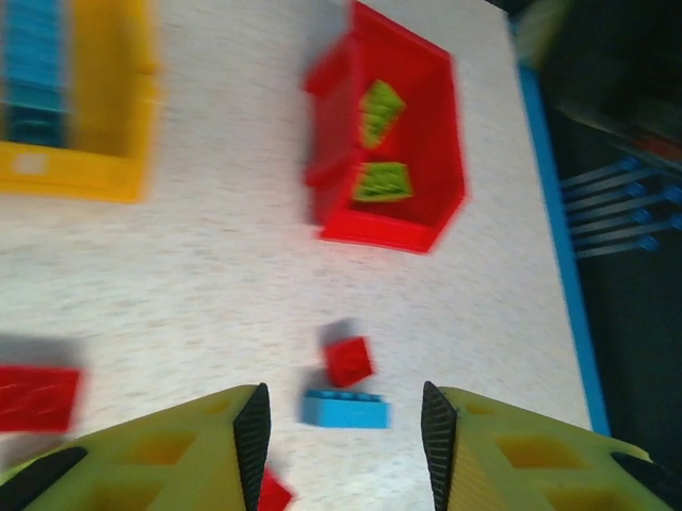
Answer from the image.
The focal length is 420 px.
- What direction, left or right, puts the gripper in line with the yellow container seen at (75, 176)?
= left
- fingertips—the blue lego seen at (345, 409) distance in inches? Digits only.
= 8.5
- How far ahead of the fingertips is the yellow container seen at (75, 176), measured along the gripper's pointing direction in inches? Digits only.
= 5.7
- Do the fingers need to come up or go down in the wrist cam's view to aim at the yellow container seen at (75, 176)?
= up
